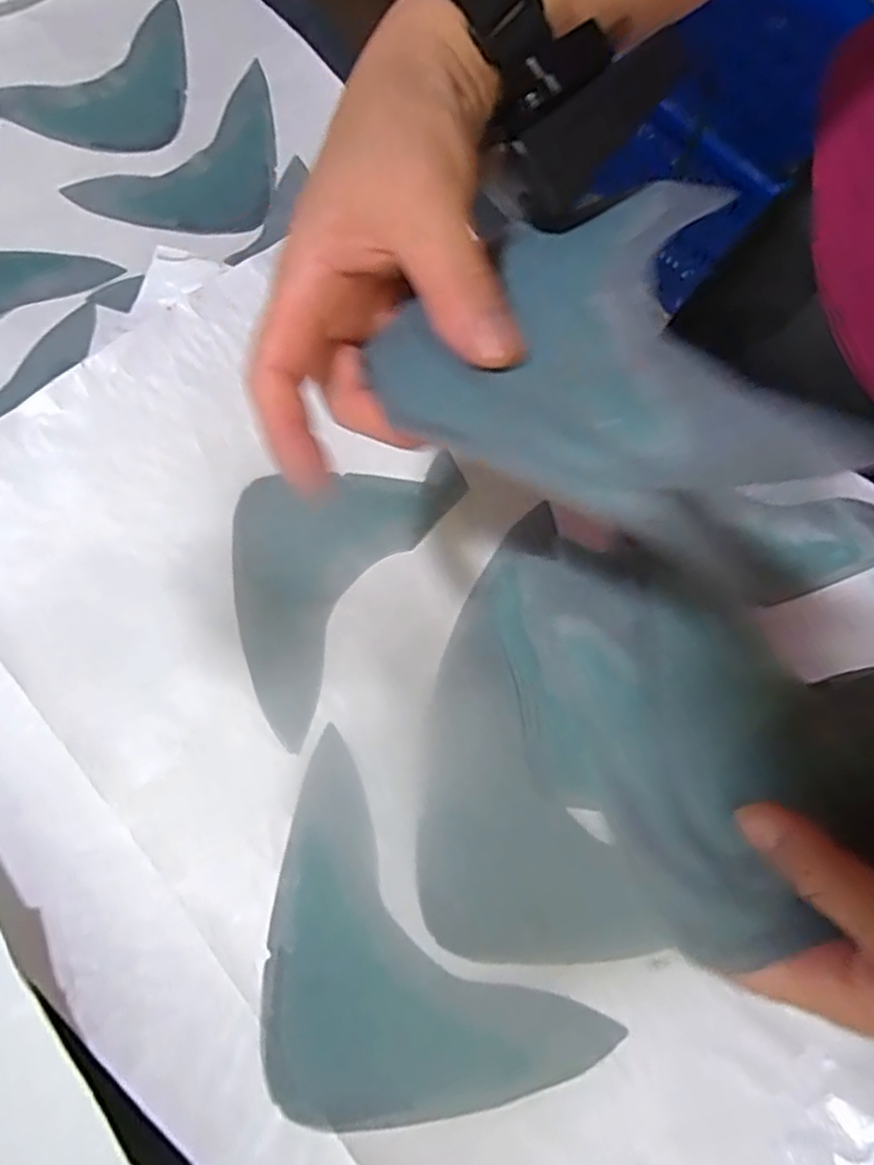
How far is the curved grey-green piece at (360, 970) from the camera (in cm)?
31.2
